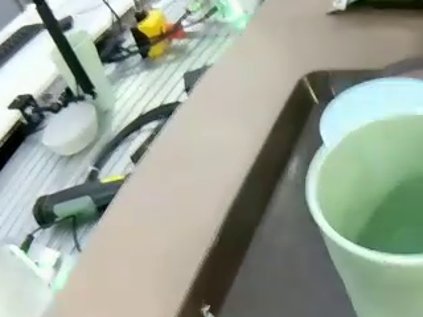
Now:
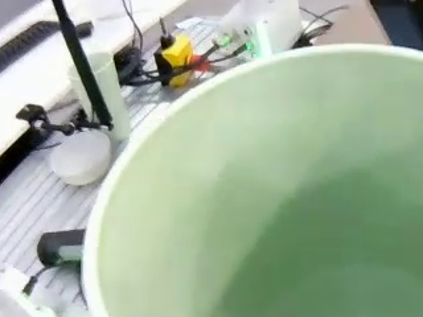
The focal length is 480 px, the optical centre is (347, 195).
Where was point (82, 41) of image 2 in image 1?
[64, 32]
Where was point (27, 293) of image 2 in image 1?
[25, 250]
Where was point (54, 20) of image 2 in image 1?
[37, 22]
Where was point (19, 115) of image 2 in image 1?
[10, 106]
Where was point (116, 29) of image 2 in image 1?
[95, 18]
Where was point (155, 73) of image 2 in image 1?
[134, 47]
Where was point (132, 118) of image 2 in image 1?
[116, 90]
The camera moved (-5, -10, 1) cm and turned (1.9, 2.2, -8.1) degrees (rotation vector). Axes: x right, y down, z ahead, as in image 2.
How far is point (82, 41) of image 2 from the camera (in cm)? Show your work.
Match in image 1: (64, 32)
Lens distortion: too large to triangulate
Depth by eye ≈ 99.3 cm
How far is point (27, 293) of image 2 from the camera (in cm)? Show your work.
Match in image 1: (25, 250)
Lens distortion: too large to triangulate
Depth by eye ≈ 53.2 cm
